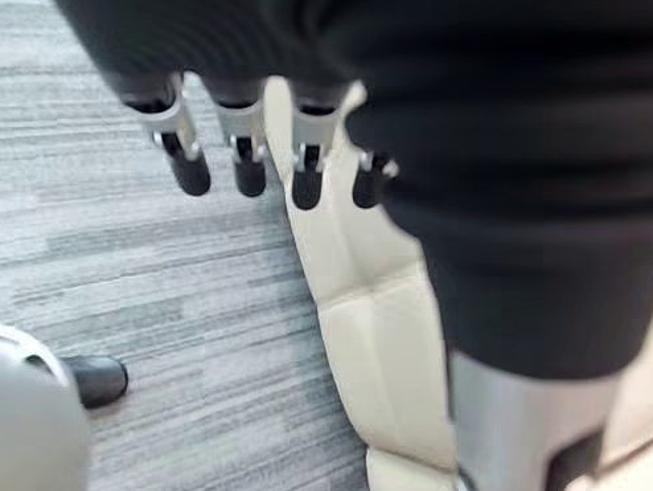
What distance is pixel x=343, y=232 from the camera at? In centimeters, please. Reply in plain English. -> 44.7 centimetres.
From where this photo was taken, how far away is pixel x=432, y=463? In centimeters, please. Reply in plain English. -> Approximately 39.5 centimetres.
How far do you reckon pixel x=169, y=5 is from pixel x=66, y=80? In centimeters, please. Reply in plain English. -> 65.4 centimetres
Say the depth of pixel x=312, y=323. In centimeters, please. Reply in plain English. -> Approximately 63.9 centimetres.
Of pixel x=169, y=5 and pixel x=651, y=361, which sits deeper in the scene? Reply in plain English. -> Looks like pixel x=651, y=361.
